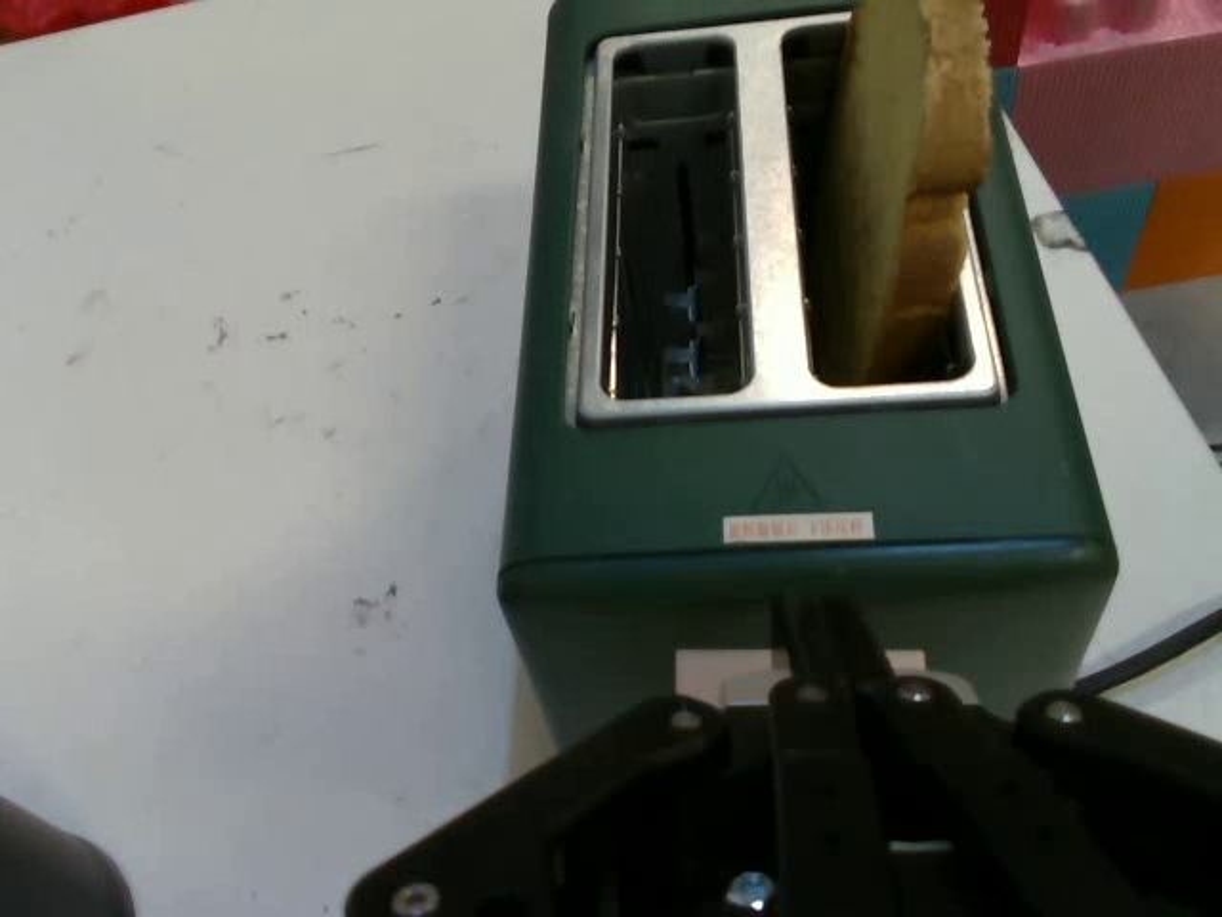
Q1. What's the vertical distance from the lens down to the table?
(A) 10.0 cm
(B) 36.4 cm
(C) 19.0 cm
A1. (B) 36.4 cm

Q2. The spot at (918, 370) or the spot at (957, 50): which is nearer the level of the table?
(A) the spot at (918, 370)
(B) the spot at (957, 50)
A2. (A) the spot at (918, 370)

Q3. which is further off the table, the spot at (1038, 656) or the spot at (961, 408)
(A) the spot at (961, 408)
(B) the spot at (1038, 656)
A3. (A) the spot at (961, 408)

